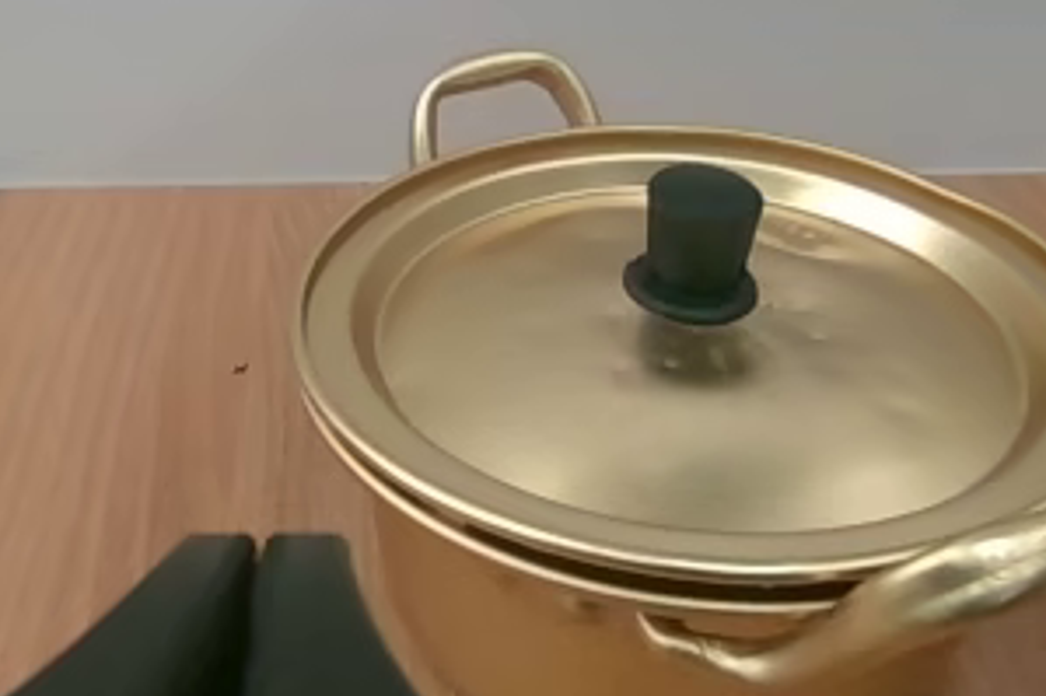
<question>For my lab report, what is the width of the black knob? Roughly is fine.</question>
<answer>21 mm</answer>
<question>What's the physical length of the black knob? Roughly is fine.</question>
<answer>33 mm</answer>
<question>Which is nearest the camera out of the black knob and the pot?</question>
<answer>the pot</answer>
